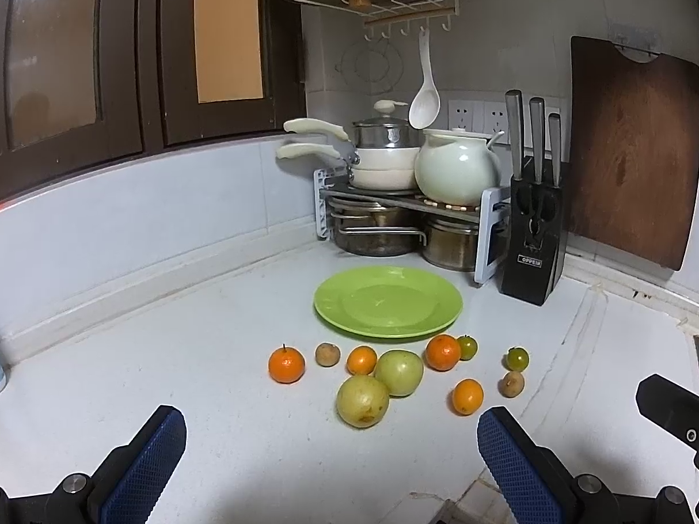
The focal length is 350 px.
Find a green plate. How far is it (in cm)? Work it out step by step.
Location: (372, 300)
Edges: (314, 302), (462, 302)
Size in pixels = 462 − 314 = 148 px
Actual size ≈ 21.9 cm
Distance = focal length × actual size / size in pixels = 350 × 21.9 / 148 = 51.8 cm
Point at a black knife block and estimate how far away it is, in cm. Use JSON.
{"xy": [538, 219], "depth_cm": 45.1}
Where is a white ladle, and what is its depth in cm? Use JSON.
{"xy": [426, 105], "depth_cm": 59.3}
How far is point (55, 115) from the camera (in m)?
0.407
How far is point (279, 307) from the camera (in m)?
0.547
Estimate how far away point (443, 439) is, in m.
0.304
